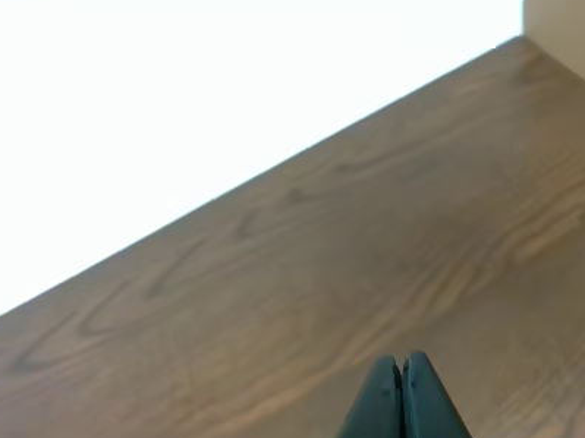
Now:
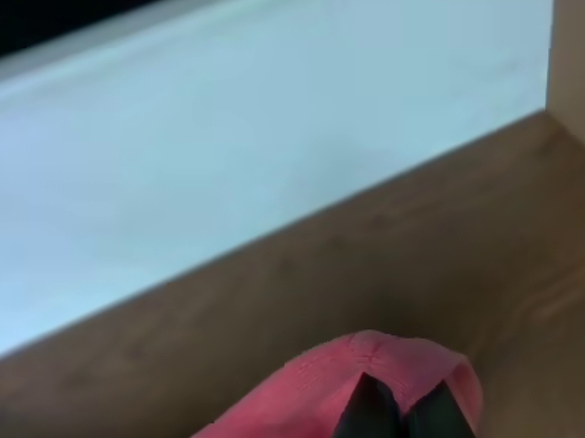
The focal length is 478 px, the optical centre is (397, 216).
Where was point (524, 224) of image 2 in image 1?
[504, 156]
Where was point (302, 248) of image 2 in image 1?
[264, 202]
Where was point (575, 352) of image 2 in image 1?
[567, 286]
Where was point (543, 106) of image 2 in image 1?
[520, 32]
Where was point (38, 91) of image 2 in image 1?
out of view
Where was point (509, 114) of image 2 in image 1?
[483, 41]
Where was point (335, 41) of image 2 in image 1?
out of view
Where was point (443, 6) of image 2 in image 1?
out of view
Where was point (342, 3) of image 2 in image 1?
out of view
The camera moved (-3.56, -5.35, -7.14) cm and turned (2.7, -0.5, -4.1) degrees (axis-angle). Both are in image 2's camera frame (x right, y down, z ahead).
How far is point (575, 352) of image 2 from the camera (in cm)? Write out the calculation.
Match in image 1: (567, 286)
Lens distortion: small
Corrected for the turn = (567, 286) rotated by (-2.7, 0.5, 4.1) degrees = (567, 322)
Parallax in y = 322 - 352 = -30 px
Pixels from centre = 322 - 216 = 106 px
Depth = (focal length · move down - pixels from centre · move ahead) / parallax = (478 · (-5.35) - 106 · (-7.14)) / (-30) = (-2557.3 - (-756.84)) / (-30) = -1800.46 / (-30) = 60.0 cm
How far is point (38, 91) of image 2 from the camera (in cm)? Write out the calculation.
Match in image 1: out of view, so can't triangulate
Depth by eye ≈ 51.7 cm
